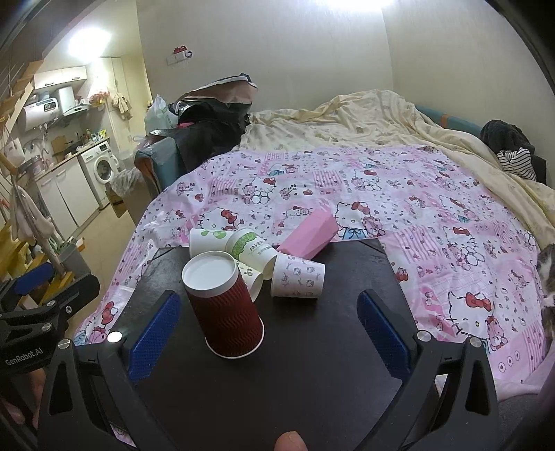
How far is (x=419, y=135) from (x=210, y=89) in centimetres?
130.7

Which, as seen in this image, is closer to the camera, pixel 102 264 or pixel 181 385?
pixel 181 385

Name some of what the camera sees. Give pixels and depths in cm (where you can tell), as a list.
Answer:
- black table (312, 375): 21.9 cm
- dark red ribbed paper cup (225, 312): 20.4 cm
- pink Hello Kitty sheet (382, 194): 52.1 cm
- green logo (253, 248): 34.7 cm
- cat (546, 278)
- pink box (309, 234): 36.5 cm

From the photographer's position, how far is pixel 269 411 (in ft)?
0.605

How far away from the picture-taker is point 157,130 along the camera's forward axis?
80.9 centimetres

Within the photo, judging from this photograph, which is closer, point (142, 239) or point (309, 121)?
point (142, 239)

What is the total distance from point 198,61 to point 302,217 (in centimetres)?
165.7

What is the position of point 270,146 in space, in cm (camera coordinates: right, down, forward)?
(0.9, -43.7, 105.0)

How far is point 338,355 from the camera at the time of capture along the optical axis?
0.235 metres

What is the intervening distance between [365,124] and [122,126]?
313.4cm

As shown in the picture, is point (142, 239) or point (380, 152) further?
point (380, 152)

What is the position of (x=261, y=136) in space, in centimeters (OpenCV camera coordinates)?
(-4.5, -54.9, 117.0)

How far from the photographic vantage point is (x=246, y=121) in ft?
4.668

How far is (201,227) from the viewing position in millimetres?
504

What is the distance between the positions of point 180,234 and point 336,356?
1.388 feet

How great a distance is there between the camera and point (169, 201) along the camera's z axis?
591 millimetres

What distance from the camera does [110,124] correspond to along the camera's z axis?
6.873ft

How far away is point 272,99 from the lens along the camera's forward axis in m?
1.478
